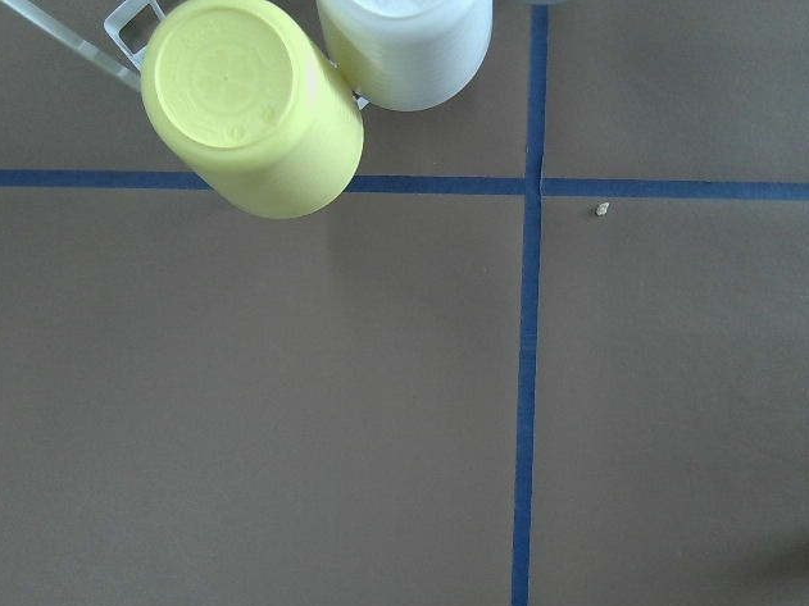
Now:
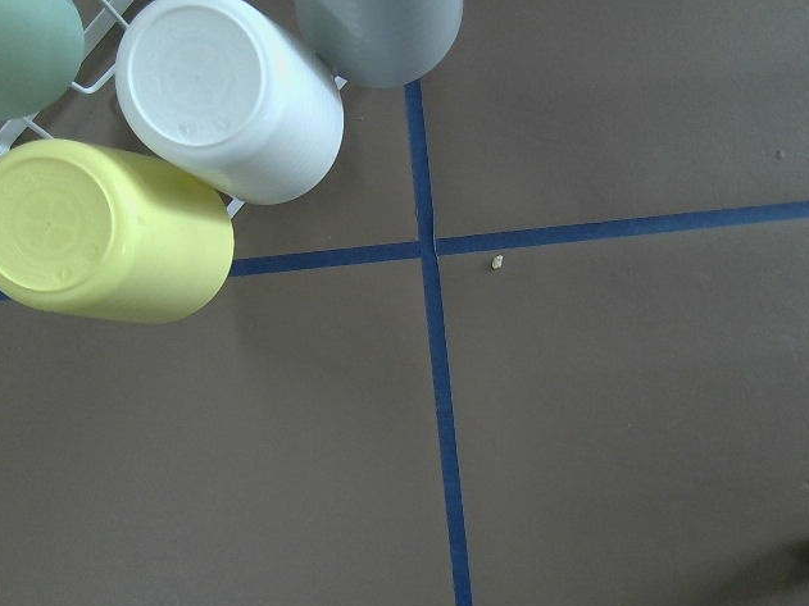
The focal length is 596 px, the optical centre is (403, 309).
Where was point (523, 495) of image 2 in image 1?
[595, 445]
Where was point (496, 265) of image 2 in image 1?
[601, 212]
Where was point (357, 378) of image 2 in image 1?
[444, 309]
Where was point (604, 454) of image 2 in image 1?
[681, 414]
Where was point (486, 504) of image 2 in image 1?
[557, 449]
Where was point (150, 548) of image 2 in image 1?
[216, 453]
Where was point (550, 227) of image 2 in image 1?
[660, 180]
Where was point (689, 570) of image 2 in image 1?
[748, 539]
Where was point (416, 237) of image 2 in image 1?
[522, 174]
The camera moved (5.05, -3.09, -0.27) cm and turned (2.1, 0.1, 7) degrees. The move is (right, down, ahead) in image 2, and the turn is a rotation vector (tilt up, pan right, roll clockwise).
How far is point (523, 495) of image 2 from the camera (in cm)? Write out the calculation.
Match in image 1: (595, 445)
Lens distortion: small
With the camera's turn undone = (595, 445) rotated by (-2.1, -0.1, -7) degrees = (612, 443)
Parallax in x = 612 - 523 = 89 px
Pixels from centre = 612 - 403 = 209 px
Depth = (focal length * move right - pixels from centre * move ahead) / parallax = (596 * 5.05 - 209 * (-0.27)) / 89 = (3009.8 - (-56.43)) / 89 = 3066.23 / 89 = 34.5 cm
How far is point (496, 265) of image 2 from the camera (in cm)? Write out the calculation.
Match in image 1: (601, 212)
Lens distortion: small
With the camera's turn undone = (601, 212) rotated by (-2.1, -0.1, -7) degrees = (587, 211)
Parallax in x = 587 - 496 = 91 px
Pixels from centre = 587 - 403 = 184 px
Depth = (focal length * move right - pixels from centre * move ahead) / parallax = (596 * 5.05 - 184 * (-0.27)) / 91 = (3009.8 - (-49.68)) / 91 = 3059.48 / 91 = 33.6 cm
